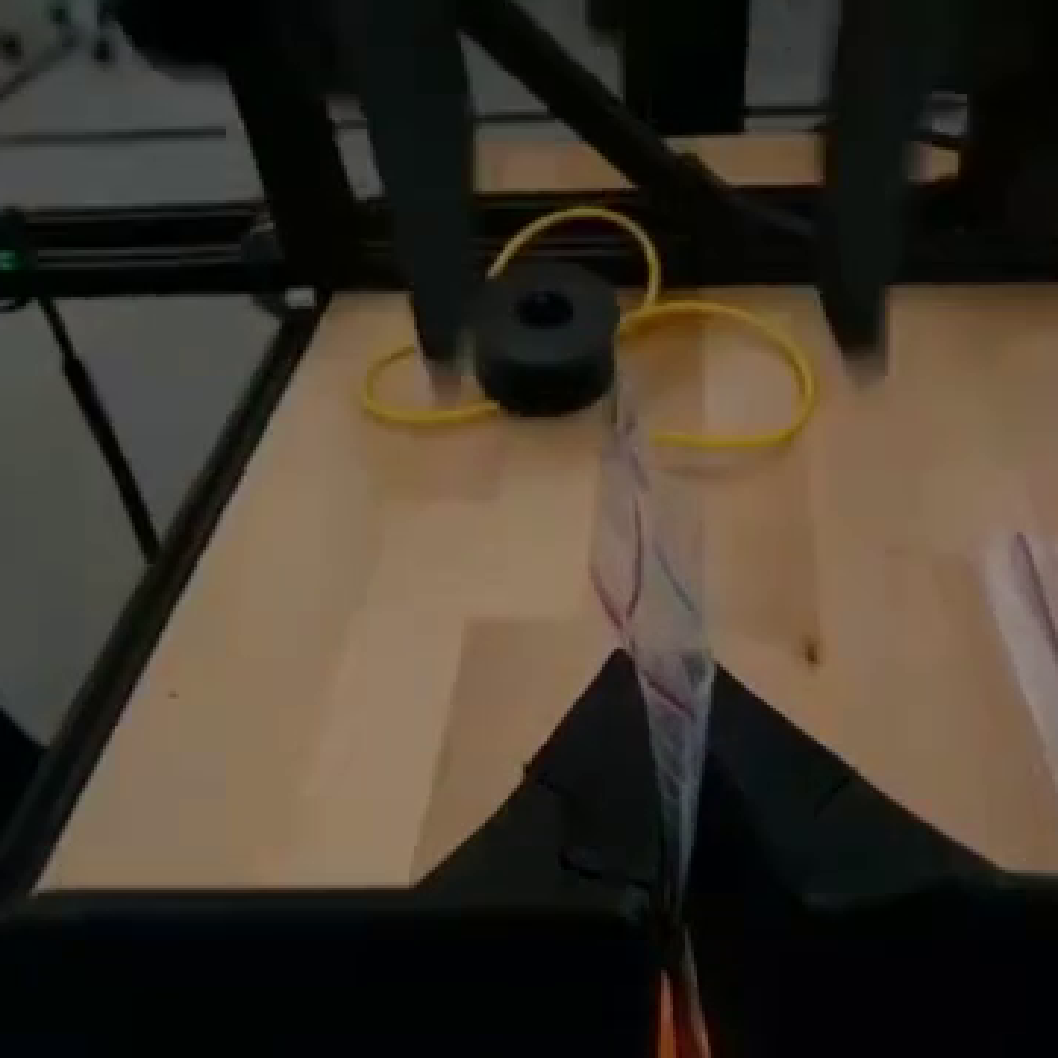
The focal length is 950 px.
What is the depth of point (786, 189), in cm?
53.0
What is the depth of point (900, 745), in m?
0.30
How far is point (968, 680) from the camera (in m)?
0.32
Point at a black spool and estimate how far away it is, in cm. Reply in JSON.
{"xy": [545, 321], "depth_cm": 43.4}
